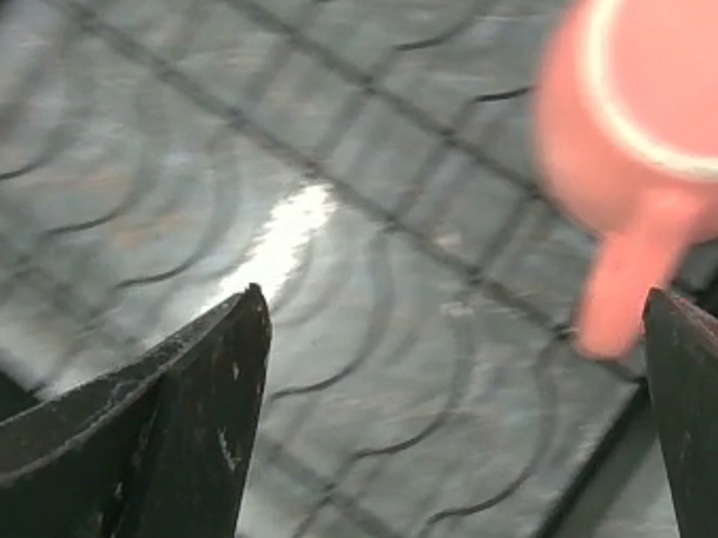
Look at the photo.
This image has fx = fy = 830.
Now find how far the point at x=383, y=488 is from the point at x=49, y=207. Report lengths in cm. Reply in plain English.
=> They're about 17.3 centimeters apart.
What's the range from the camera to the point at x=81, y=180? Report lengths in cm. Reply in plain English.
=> Depth: 34.4 centimeters.
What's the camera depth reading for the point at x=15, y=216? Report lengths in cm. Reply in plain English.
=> Around 35.0 centimeters.
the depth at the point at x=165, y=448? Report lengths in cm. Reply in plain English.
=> It's about 10.4 centimeters away.
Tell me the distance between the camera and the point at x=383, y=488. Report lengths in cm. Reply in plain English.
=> 31.4 centimeters.
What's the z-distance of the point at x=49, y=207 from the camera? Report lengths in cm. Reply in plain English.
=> Around 34.7 centimeters.
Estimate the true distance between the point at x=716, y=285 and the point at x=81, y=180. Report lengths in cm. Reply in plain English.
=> Around 24.6 centimeters, point to point.
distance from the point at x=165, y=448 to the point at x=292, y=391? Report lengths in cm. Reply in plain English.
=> I'd say 22.2 centimeters.
